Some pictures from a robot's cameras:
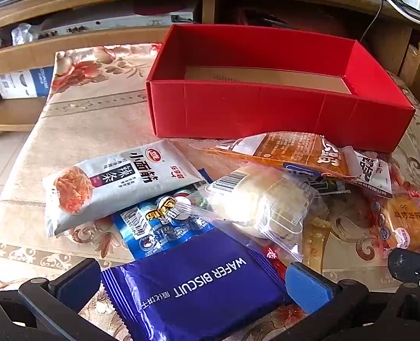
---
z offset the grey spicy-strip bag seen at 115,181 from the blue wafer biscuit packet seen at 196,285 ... 7.3 centimeters
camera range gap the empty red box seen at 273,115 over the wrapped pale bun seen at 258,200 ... 9.6 centimeters
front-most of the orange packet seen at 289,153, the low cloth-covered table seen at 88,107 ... the orange packet
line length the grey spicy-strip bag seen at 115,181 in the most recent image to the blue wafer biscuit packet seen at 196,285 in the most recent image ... 11.7 centimeters
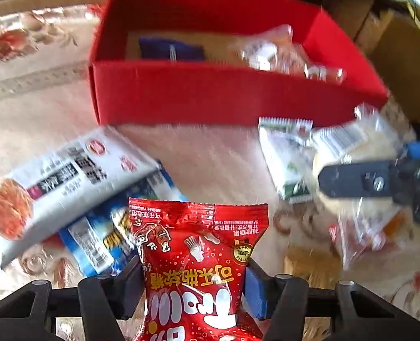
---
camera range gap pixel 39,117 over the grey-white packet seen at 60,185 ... 5.5 centimeters
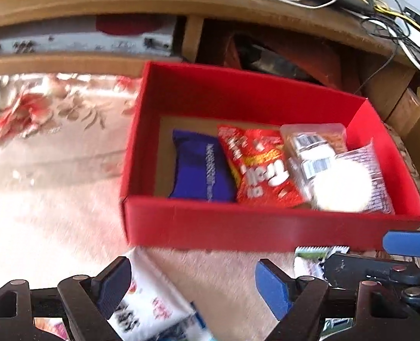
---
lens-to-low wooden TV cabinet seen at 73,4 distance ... 25.7 centimeters
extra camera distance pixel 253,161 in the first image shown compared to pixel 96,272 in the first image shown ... 10.4 centimeters
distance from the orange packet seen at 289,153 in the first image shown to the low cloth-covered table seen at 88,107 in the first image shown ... 25.8 centimeters
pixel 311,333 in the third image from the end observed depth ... 6.3 centimeters
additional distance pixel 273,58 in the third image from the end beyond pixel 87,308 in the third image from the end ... 22.8 centimeters
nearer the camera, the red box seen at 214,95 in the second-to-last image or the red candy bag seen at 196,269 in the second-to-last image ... the red candy bag
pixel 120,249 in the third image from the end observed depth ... 21.2 centimeters
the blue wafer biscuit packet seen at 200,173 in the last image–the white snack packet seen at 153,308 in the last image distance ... 13.2 centimeters
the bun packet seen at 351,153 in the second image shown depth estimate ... 13.8 centimeters
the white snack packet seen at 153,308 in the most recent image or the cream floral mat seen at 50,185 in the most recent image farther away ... the cream floral mat
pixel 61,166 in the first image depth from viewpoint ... 27.1 centimeters
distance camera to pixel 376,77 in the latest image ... 52.3 centimeters
